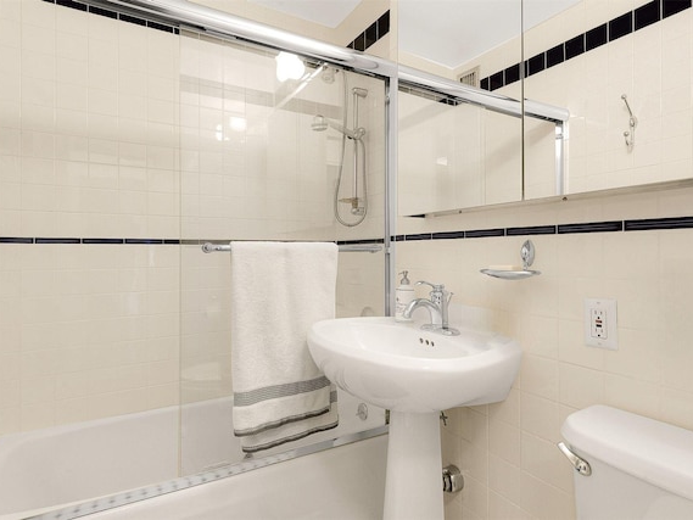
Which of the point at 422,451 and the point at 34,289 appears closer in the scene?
the point at 422,451

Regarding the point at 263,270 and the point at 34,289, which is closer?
the point at 263,270

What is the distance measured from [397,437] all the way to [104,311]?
4.59 feet

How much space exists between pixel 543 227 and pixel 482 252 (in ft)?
0.72

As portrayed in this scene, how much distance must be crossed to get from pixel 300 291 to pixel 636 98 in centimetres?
100

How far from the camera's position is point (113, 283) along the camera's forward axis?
183cm

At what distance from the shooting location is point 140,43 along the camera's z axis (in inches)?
73.4

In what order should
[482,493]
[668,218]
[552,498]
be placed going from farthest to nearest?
[482,493]
[552,498]
[668,218]

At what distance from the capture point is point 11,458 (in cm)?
152

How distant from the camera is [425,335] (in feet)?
4.12

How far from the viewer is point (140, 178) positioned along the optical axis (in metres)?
1.86

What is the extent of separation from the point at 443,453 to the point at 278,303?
792mm

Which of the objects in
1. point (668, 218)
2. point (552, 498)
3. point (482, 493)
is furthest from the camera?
point (482, 493)

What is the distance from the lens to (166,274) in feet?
6.28

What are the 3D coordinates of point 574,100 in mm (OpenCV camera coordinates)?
(547, -383, 974)

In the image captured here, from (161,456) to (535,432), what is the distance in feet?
4.99

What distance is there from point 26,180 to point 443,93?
166cm

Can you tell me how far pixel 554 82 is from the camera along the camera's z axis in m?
1.03

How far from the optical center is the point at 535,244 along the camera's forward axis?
3.60 feet

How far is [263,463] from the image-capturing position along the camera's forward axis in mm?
1304

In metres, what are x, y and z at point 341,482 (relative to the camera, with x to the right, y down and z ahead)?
(-0.02, 0.77, 1.41)

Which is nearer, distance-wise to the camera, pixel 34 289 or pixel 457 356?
pixel 457 356

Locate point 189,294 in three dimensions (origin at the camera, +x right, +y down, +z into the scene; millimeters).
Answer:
(-478, 104, 1259)
